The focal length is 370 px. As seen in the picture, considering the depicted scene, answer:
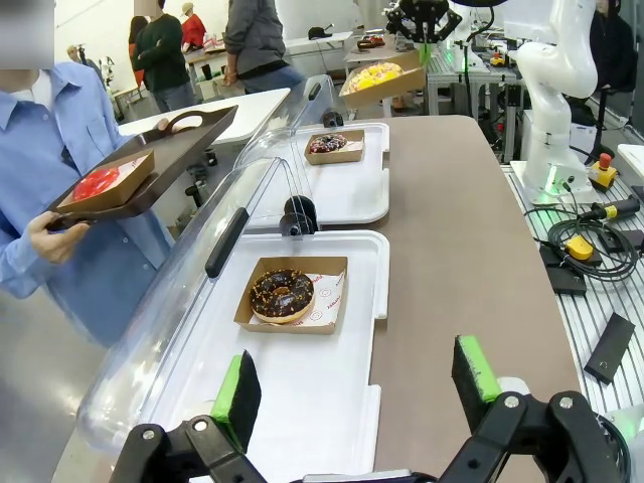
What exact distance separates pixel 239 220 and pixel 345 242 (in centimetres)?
26.4

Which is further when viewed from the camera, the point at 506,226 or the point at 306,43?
the point at 306,43

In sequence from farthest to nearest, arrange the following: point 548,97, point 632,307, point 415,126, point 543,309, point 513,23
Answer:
point 513,23
point 415,126
point 548,97
point 632,307
point 543,309

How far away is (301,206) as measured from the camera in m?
0.593

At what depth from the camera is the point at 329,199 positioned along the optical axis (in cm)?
72.5

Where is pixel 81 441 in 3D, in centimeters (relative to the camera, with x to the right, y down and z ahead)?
(-33.3, 27.0, 37.6)

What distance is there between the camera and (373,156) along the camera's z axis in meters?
0.839

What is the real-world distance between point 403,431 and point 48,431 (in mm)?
1883

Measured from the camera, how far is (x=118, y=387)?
0.268 meters

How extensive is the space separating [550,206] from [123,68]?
4.819 m

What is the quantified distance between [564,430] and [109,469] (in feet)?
1.609

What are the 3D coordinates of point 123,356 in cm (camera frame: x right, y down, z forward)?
(-18.4, 10.2, 29.4)

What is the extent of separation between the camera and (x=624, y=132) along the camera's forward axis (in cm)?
260.5

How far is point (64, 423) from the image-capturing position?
133.4 centimetres

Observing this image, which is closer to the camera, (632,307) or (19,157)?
(19,157)

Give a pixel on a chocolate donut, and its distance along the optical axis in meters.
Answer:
(282, 293), 0.514 meters

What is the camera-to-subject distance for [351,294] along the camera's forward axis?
0.519 meters

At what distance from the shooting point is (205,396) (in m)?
0.423
